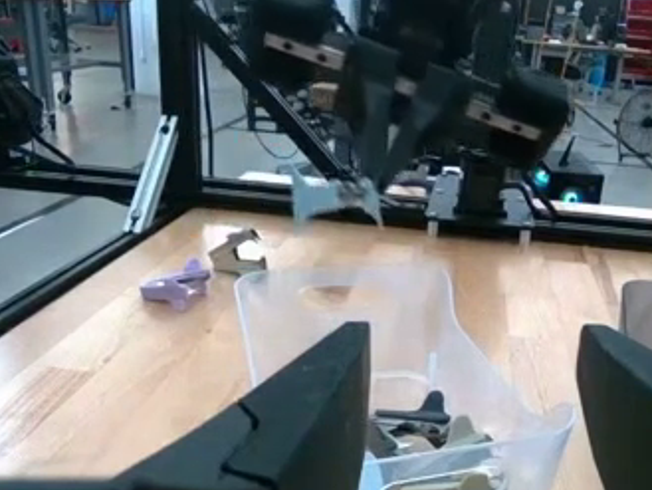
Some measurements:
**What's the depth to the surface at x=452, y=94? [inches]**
Somewhere near 13.6 inches.

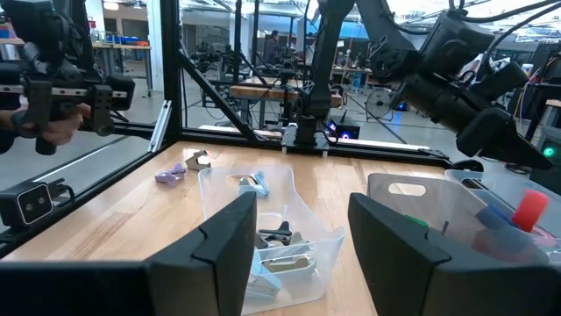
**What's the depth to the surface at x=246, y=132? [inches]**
Somewhere near 30.4 inches.

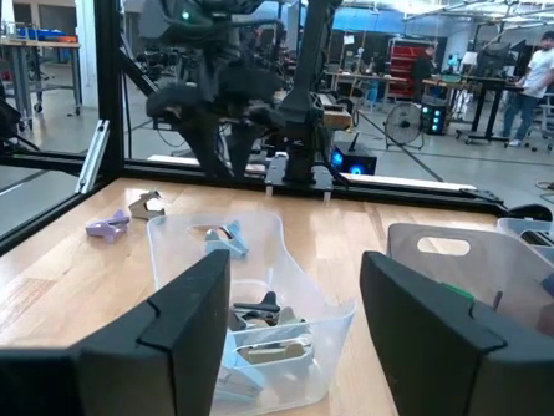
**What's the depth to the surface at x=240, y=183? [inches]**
Somewhere near 30.2 inches.

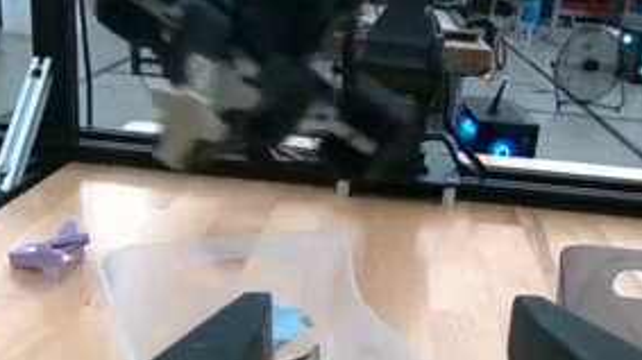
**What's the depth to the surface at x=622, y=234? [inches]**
Somewhere near 27.3 inches.

